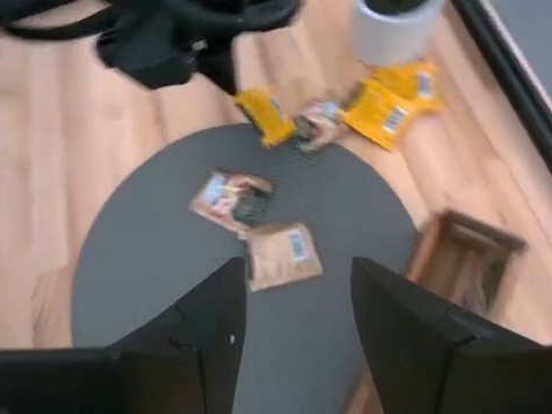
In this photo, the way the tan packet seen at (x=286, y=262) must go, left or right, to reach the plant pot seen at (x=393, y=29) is right.
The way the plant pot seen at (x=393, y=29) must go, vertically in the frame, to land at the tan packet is down.
